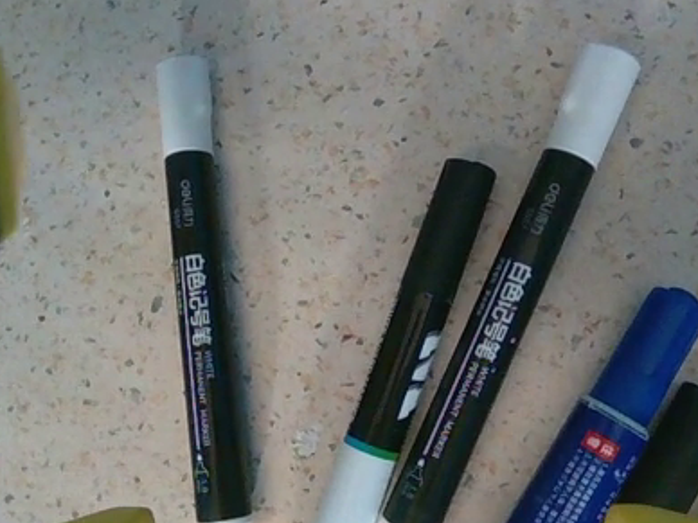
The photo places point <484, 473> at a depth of 18.7cm.
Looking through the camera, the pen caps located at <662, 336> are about 16.8cm away.
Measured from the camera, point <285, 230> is 21.3cm away.
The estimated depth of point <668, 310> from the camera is 16.9cm.
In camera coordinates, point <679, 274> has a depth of 18.3cm.
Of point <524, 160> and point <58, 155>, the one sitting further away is point <58, 155>.
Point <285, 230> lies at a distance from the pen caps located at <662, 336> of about 10.9cm.
